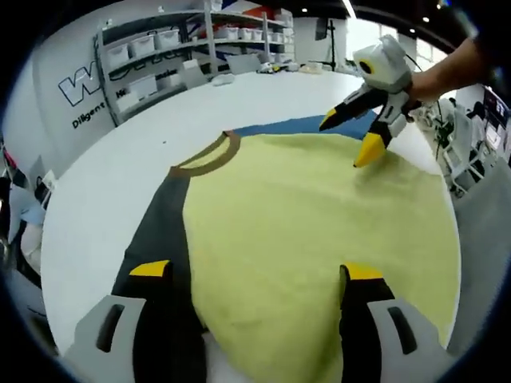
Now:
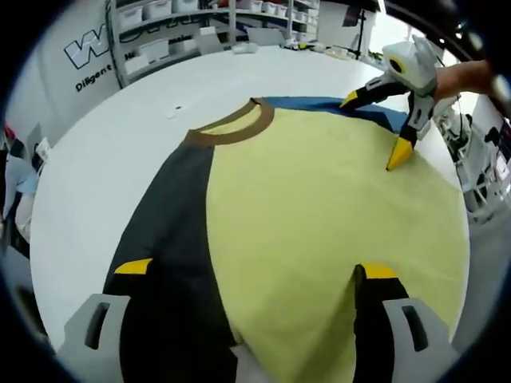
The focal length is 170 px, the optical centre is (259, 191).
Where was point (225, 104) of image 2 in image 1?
[202, 140]
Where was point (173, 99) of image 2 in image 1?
[161, 134]
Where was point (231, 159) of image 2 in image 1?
[203, 187]
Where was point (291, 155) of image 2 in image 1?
[250, 177]
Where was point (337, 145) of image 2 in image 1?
[294, 161]
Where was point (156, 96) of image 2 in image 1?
[146, 135]
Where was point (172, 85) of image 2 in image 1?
[159, 124]
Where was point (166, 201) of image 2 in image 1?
[156, 222]
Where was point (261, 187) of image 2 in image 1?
[225, 205]
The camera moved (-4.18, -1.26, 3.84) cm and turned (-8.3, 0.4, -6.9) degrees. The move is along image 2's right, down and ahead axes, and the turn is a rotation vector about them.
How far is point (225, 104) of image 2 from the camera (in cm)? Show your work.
In image 1: (202, 140)
Lens distortion: too large to triangulate
Depth ≈ 25.4 cm
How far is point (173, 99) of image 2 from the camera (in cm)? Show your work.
In image 1: (161, 134)
Lens distortion: too large to triangulate
Depth ≈ 28.6 cm
